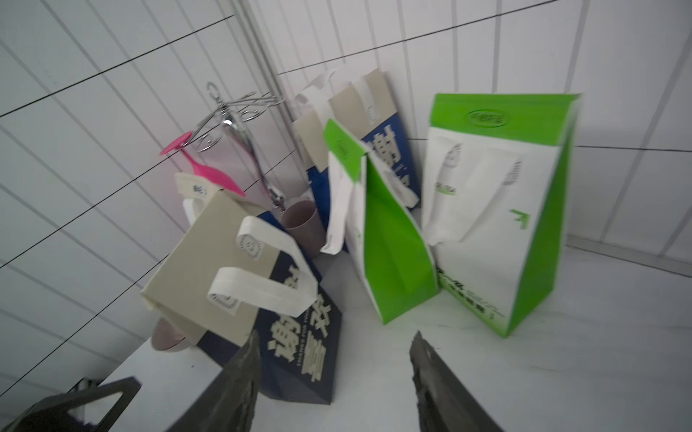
If the camera had to dodge the white handle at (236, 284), which way should it dodge, left or right?
=> right
The white handle never gets reached by a sideways scan starting at the image centre if the scan goes which way, left or right?
=> right
